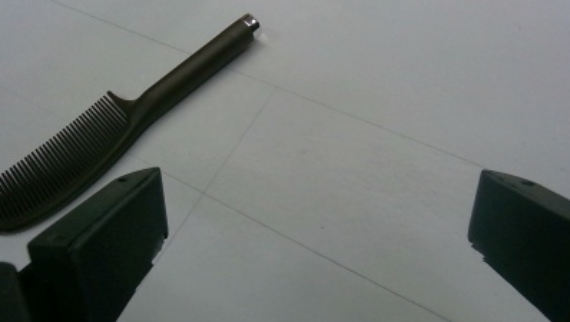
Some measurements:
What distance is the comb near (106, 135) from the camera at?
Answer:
Its depth is about 209 millimeters.
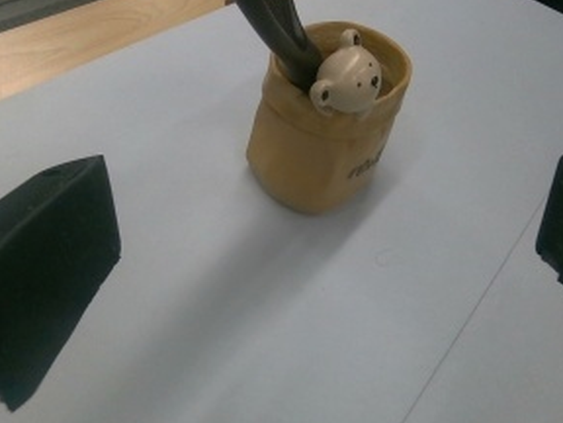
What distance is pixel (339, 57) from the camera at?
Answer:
Its depth is about 175 millimeters.
